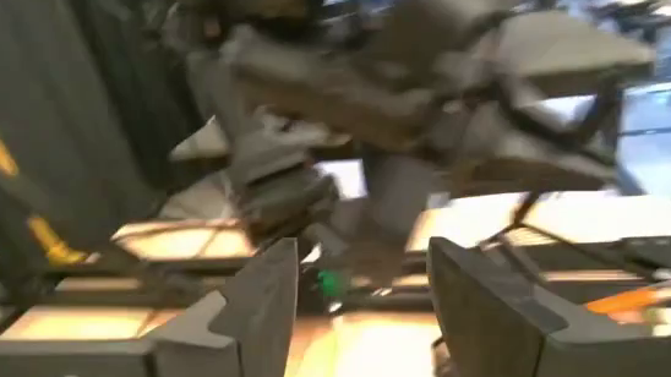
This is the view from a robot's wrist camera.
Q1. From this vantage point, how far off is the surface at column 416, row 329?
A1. 35.1 cm

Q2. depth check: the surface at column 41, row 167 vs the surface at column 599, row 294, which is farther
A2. the surface at column 41, row 167

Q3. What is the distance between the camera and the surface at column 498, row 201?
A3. 48.3 cm

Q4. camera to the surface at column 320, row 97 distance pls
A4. 18.0 cm

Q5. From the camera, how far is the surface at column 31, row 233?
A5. 48.4 cm

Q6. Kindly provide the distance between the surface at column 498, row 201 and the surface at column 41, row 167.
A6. 212.0 cm

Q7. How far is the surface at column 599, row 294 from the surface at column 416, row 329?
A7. 15.2 cm

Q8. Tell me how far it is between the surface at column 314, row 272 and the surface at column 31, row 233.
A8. 37.0 cm

